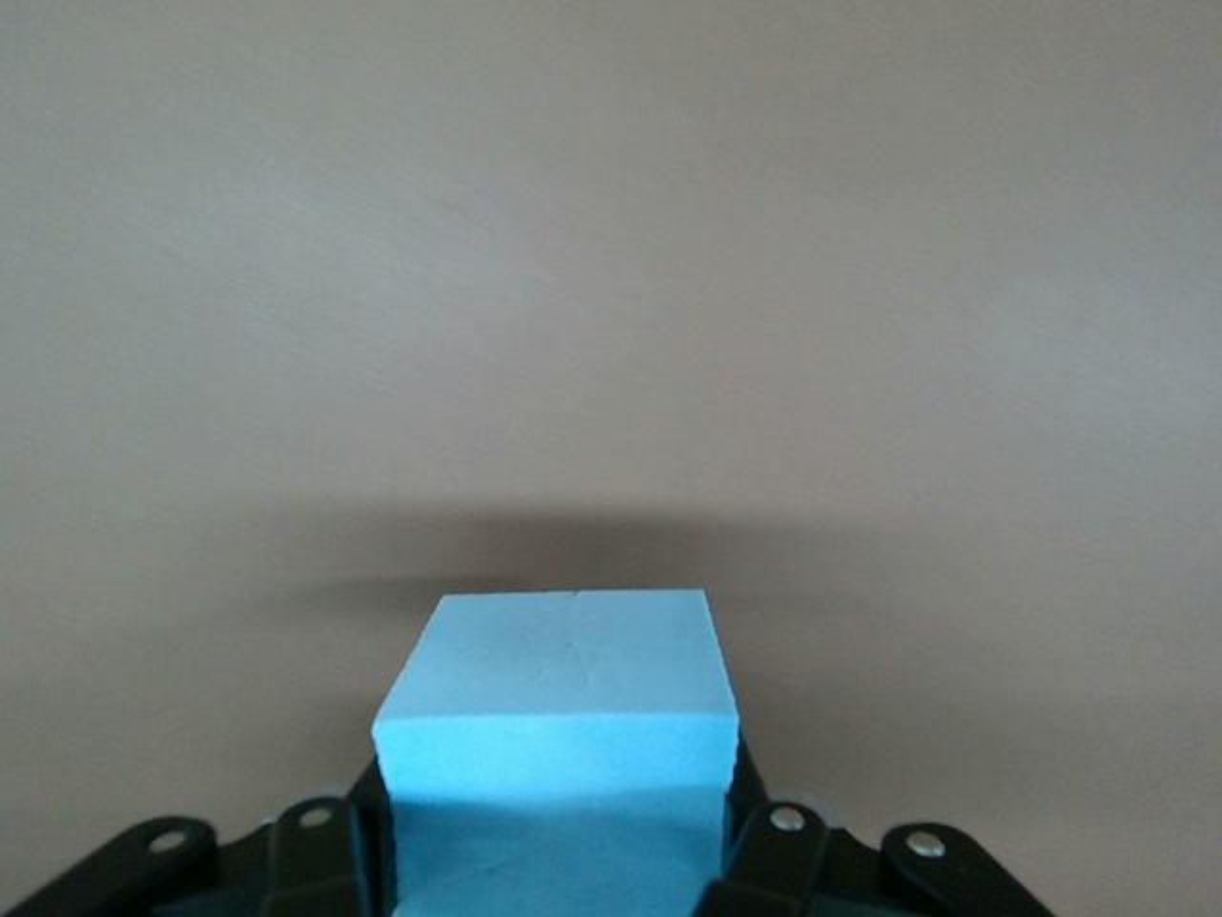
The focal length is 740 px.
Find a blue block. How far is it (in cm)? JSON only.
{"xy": [558, 726], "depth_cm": 12.0}
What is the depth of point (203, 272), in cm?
19.7
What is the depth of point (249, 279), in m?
0.20
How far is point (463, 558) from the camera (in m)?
0.22
